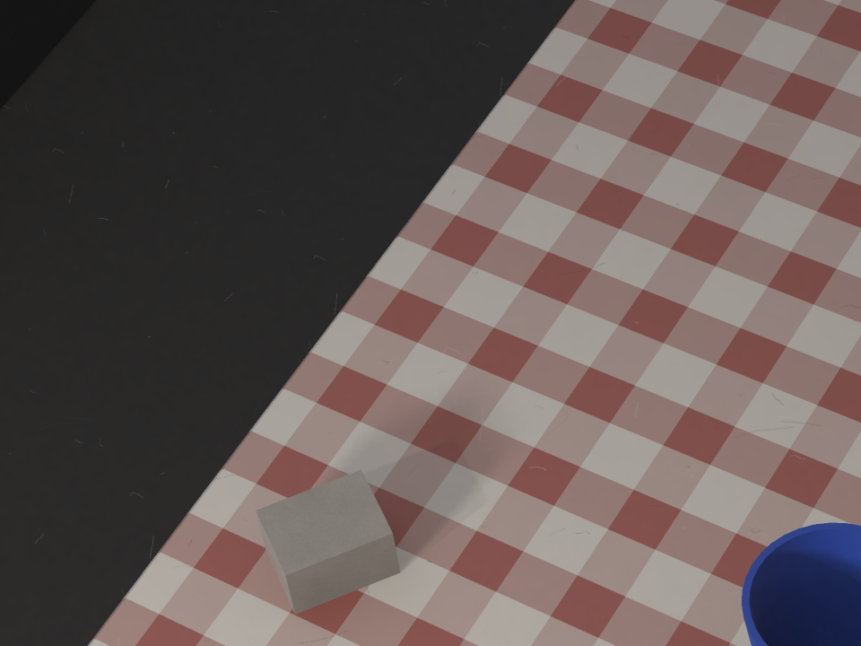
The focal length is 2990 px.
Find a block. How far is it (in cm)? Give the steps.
Location: (328, 541)
Edges: (272, 563), (384, 519)
Apparent size = √((384 − 272)² + (563 − 519)²) = 120 px
True size ≈ 5.1 cm
Depth = focal length × true size ÷ apparent size = 2990 × 5.1 ÷ 120 = 127.1 cm
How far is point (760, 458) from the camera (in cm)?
130.4
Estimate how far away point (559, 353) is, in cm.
135.1
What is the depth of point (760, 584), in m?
1.174
